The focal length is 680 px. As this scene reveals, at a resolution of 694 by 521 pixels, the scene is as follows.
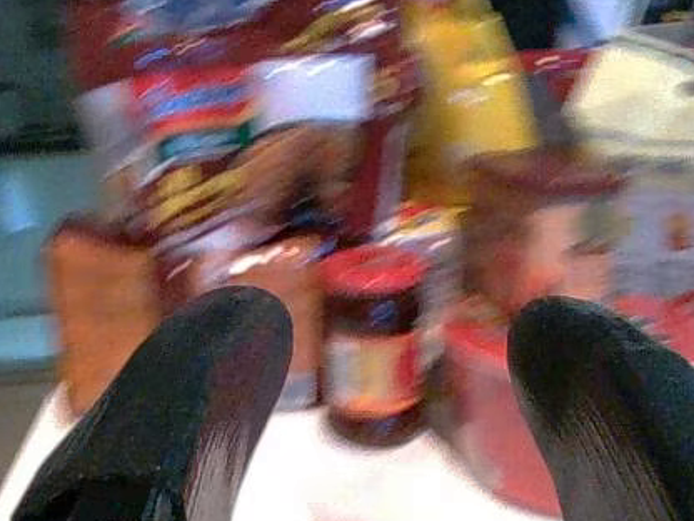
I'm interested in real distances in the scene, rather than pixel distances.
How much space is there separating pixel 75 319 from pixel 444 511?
239 mm

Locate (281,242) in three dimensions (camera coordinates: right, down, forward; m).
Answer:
(-0.040, -0.011, 0.413)

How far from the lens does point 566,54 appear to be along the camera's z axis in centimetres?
46.9

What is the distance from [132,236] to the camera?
0.41 m

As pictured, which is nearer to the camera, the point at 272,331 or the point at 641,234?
the point at 272,331

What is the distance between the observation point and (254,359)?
87 mm

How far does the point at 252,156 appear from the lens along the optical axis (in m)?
0.39

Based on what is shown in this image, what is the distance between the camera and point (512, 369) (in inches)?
4.11

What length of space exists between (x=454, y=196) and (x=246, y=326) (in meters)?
0.37

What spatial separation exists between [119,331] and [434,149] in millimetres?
229

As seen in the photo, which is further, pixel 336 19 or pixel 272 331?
pixel 336 19

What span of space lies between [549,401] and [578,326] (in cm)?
1.1

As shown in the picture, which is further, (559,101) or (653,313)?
(559,101)

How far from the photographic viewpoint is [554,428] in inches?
3.53

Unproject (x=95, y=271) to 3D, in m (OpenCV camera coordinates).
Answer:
(-0.148, 0.006, 0.397)

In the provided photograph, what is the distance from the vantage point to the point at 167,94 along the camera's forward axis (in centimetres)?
37.7

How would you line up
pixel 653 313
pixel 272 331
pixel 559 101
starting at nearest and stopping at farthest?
pixel 272 331 < pixel 653 313 < pixel 559 101

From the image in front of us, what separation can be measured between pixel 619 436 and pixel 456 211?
0.38 meters

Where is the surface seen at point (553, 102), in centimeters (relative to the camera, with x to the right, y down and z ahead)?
(14.0, -10.7, 46.0)

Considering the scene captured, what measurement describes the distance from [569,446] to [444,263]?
336mm

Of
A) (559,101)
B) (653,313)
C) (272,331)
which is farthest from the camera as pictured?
(559,101)

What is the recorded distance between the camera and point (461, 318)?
0.37 metres

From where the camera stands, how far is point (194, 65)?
0.38 metres
